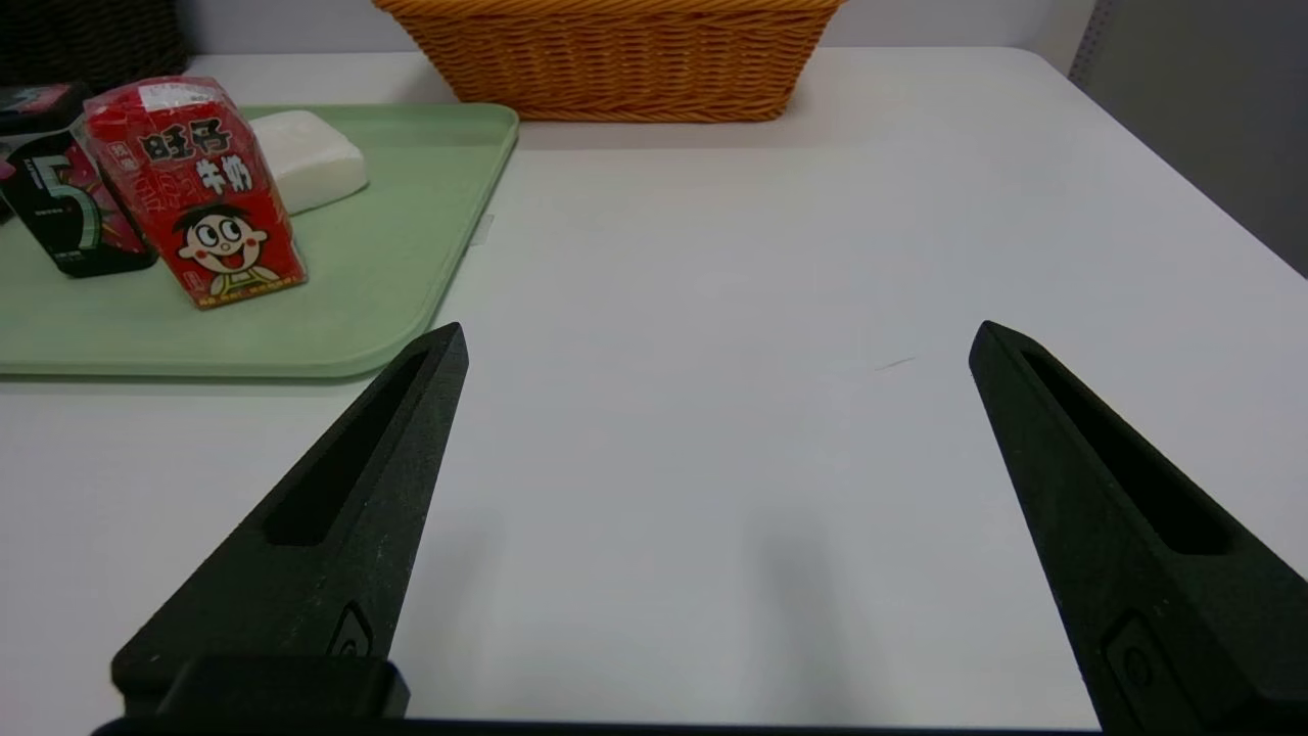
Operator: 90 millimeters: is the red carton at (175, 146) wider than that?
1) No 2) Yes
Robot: 1
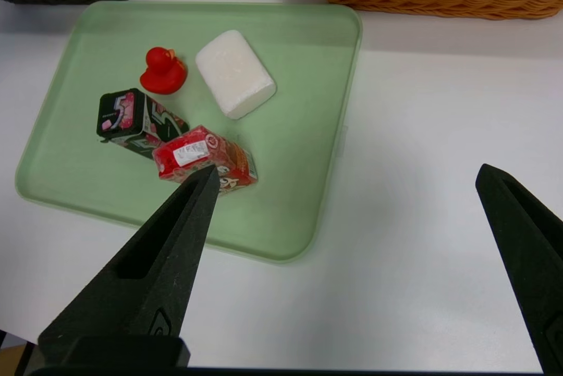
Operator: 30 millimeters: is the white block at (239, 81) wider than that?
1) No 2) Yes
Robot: 2
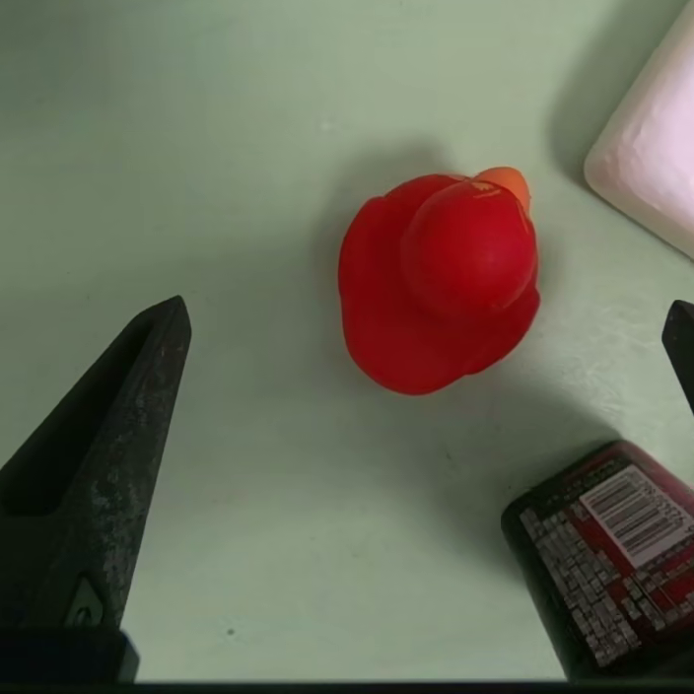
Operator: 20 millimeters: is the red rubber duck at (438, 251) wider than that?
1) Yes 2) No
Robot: 1
